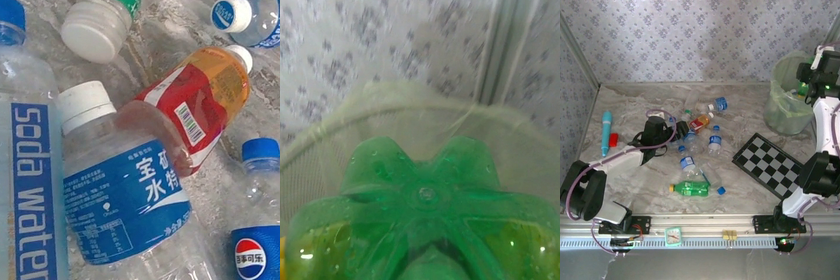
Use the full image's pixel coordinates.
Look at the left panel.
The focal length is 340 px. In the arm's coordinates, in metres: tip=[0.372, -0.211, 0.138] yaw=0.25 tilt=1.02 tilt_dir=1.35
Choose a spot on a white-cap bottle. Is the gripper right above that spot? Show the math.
White-cap bottle: pixel (122, 202)
Going straight down, the gripper lands at: (68, 250)
Gap right in the image: about 0.022 m
Gap up in the image: about 0.021 m
Image right, in the arm's axes = (cos(yaw), sin(yaw)) = (cos(0.25), sin(0.25)) = (0.969, 0.247)
Image up, in the arm's axes = (-sin(yaw), cos(yaw)) = (-0.247, 0.969)
Move = gap right * image right + gap up * image up = 0.022 * (0.969, 0.247) + 0.021 * (-0.247, 0.969) = (0.016, 0.026) m
Target = tip + move = (0.372, -0.211) + (0.016, 0.026) = (0.388, -0.185) m
Distance to move = sqrt(0.016^2 + 0.026^2) = 0.031 m
Lined up (within 0.02 m)? 0.031 >= 0.02, so no
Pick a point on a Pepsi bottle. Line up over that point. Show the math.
Pepsi bottle: pixel (274, 254)
Going straight down, the gripper lands at: (68, 250)
Gap right in the image: about 0.144 m
Gap up in the image: about 0.000 m
Image right, in the arm's axes = (cos(yaw), sin(yaw)) = (cos(0.25), sin(0.25)) = (0.969, 0.247)
Image up, in the arm's axes = (-sin(yaw), cos(yaw)) = (-0.247, 0.969)
Move = gap right * image right + gap up * image up = 0.144 * (0.969, 0.247) + 0.000 * (-0.247, 0.969) = (0.140, 0.036) m
Target = tip + move = (0.372, -0.211) + (0.140, 0.036) = (0.512, -0.175) m
Distance to move = sqrt(0.140^2 + 0.036^2) = 0.145 m
Lined up before the move (within 0.02 m)? 0.145 >= 0.02, so no
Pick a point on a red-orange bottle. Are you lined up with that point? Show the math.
Red-orange bottle: pixel (196, 102)
Going straight down, the gripper lands at: (68, 250)
Gap right in the image: about 0.070 m
Gap up in the image: about 0.085 m
Image right, in the arm's axes = (cos(yaw), sin(yaw)) = (cos(0.25), sin(0.25)) = (0.969, 0.247)
Image up, in the arm's axes = (-sin(yaw), cos(yaw)) = (-0.247, 0.969)
Move = gap right * image right + gap up * image up = 0.070 * (0.969, 0.247) + 0.085 * (-0.247, 0.969) = (0.047, 0.100) m
Target = tip + move = (0.372, -0.211) + (0.047, 0.100) = (0.419, -0.111) m
Distance to move = sqrt(0.047^2 + 0.100^2) = 0.110 m
Lined up (within 0.02 m)? 0.110 >= 0.02, so no
